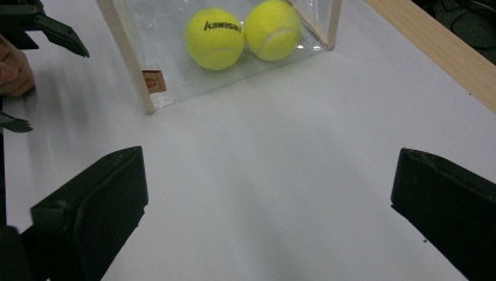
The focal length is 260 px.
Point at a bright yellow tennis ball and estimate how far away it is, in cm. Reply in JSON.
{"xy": [214, 38], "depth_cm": 26.4}
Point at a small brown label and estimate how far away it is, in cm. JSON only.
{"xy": [152, 75], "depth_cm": 24.2}
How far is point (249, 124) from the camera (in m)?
0.276
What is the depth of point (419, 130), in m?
0.274
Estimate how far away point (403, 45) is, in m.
0.337
